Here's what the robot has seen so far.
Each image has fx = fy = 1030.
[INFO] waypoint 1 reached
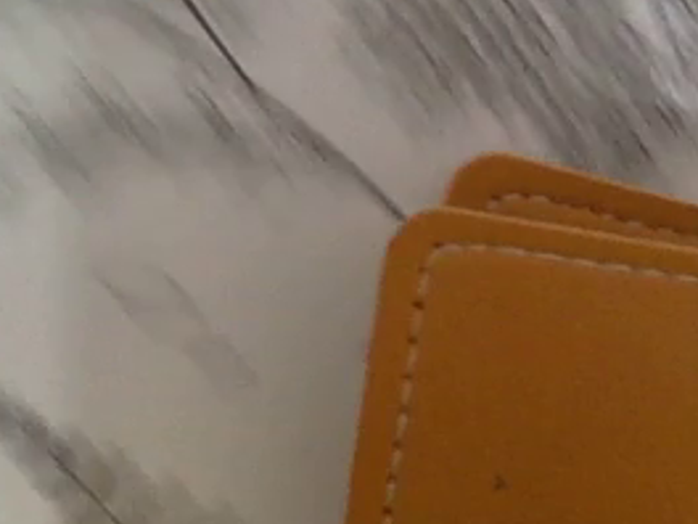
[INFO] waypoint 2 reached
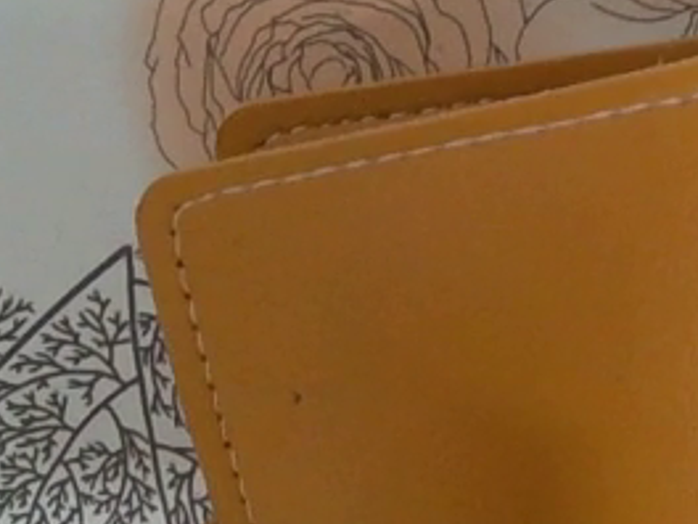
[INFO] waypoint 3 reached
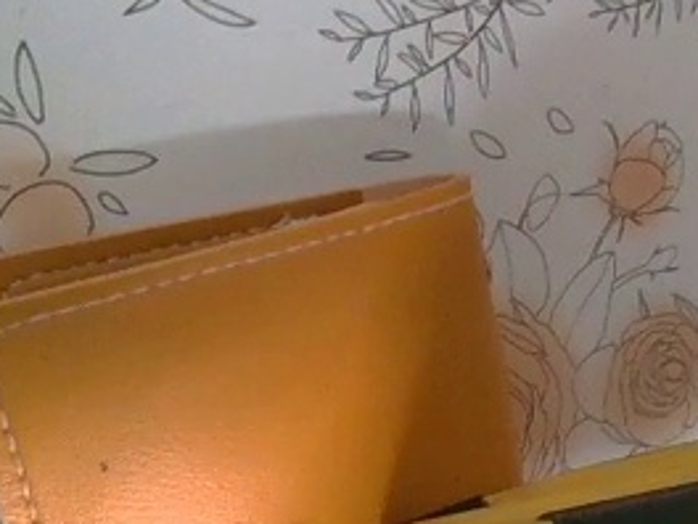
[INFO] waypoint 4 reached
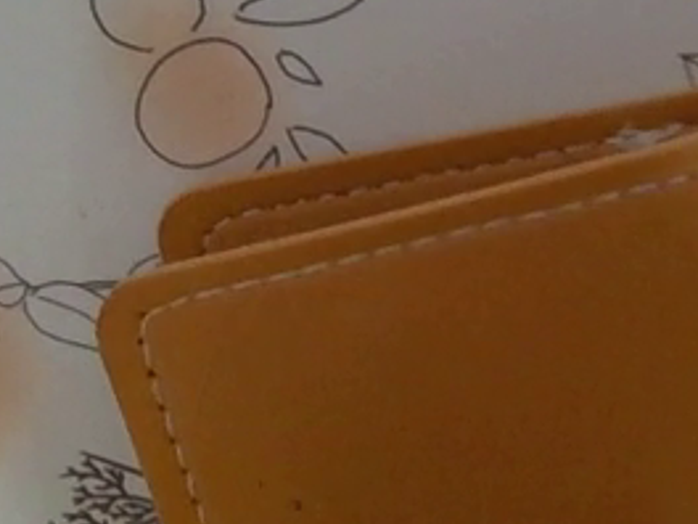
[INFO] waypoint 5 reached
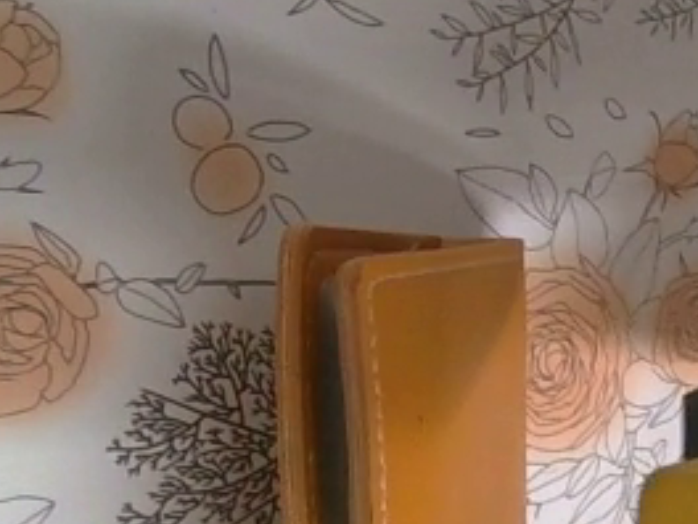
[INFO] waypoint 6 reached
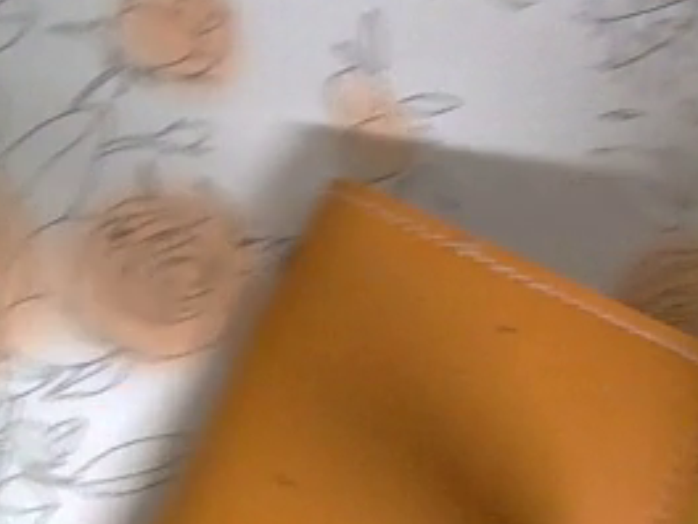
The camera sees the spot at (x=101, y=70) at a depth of 0.168 m.
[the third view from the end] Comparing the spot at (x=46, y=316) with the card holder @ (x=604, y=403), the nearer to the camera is the card holder @ (x=604, y=403).
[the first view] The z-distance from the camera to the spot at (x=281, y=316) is 0.103 m.
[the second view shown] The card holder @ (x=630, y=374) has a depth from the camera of 0.084 m.
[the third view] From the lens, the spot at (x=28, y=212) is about 0.142 m away.
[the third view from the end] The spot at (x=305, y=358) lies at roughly 0.085 m from the camera.
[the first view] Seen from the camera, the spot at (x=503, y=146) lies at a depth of 0.102 m.
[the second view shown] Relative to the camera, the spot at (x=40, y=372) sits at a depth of 0.120 m.
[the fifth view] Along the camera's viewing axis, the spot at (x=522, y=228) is 0.205 m out.
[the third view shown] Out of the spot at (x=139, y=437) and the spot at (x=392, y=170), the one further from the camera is the spot at (x=392, y=170).
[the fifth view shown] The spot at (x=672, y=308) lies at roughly 0.224 m from the camera.
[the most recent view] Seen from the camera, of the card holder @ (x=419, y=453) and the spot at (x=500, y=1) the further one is the spot at (x=500, y=1).
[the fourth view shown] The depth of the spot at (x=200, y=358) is 0.086 m.
